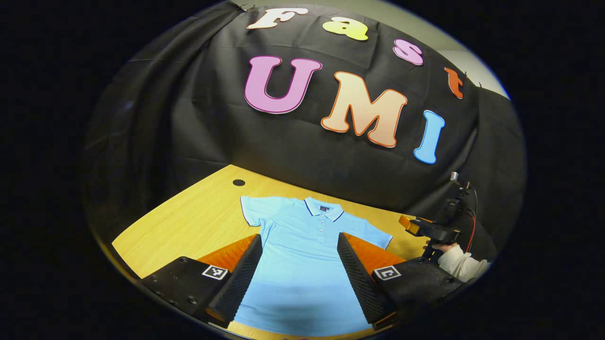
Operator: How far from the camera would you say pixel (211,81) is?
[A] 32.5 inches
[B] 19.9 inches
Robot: [B] 19.9 inches
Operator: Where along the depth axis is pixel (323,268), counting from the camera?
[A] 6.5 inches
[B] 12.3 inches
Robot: [B] 12.3 inches
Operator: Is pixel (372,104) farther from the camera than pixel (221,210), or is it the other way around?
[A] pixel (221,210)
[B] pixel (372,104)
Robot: [B] pixel (372,104)
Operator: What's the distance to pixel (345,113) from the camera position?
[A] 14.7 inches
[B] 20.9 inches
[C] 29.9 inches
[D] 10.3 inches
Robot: [B] 20.9 inches
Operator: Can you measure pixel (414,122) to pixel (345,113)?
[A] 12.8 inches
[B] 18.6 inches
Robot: [A] 12.8 inches
